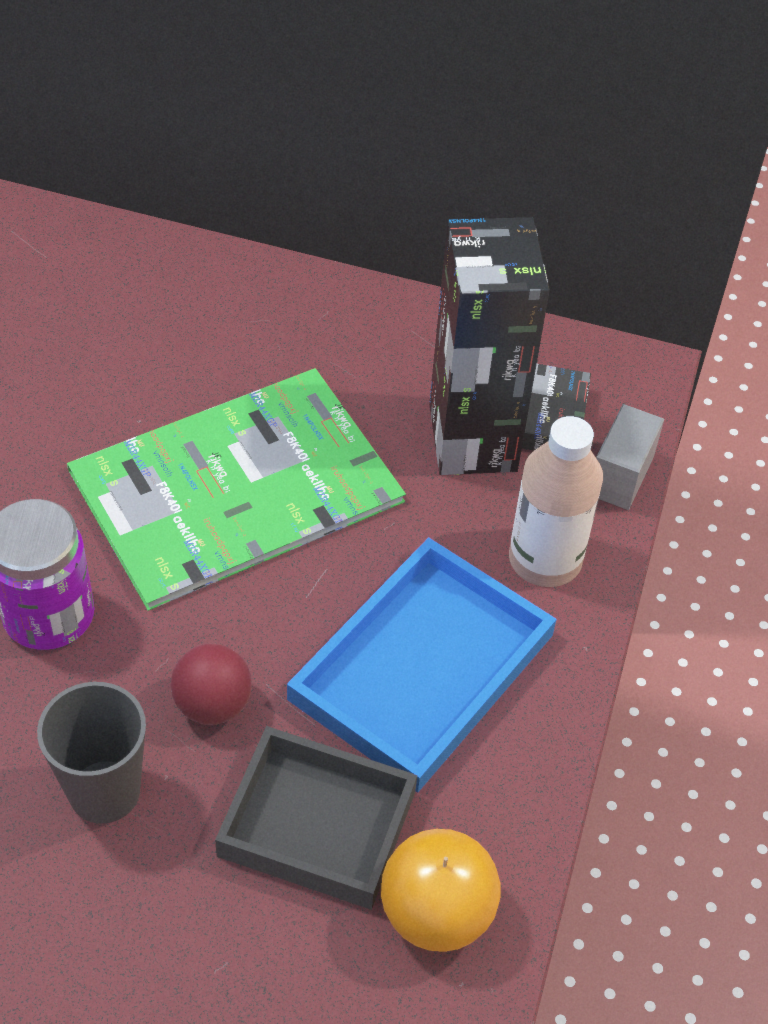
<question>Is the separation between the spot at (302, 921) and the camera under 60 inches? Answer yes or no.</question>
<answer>yes</answer>
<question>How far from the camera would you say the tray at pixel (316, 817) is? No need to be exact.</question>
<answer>42 inches</answer>
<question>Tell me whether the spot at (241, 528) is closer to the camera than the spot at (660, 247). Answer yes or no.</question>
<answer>yes</answer>
